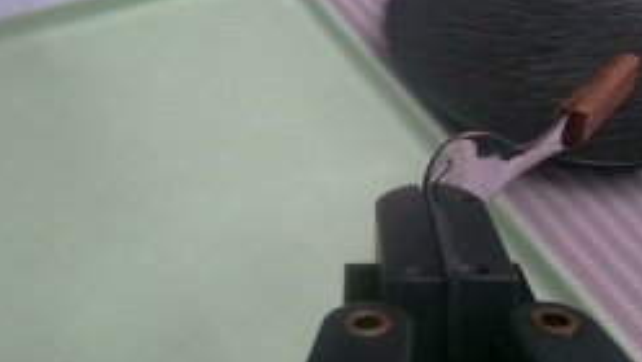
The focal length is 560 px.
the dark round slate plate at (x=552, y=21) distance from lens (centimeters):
34
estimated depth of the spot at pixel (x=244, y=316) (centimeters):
23
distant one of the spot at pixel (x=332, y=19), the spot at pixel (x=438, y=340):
spot at pixel (x=332, y=19)
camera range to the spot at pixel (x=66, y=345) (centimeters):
22
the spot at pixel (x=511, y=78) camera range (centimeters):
31
